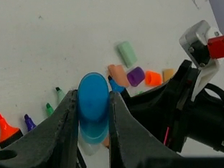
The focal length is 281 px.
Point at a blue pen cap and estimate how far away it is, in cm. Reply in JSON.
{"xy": [93, 101], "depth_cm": 13.2}
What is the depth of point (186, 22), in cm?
69.7
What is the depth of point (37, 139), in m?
0.08
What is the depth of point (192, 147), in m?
0.55
